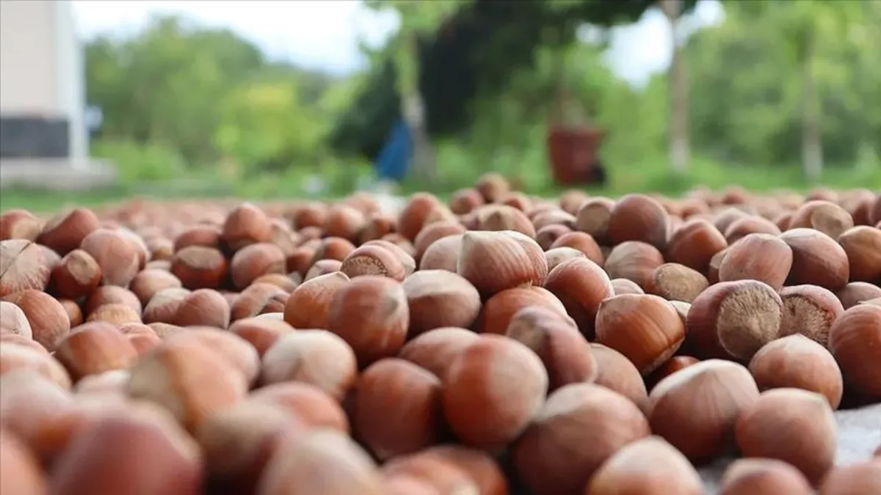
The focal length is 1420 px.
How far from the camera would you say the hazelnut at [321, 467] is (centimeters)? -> 21.8 cm.
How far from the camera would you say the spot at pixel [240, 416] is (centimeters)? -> 22.3 cm.
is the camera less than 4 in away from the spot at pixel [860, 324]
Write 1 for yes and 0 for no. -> 0
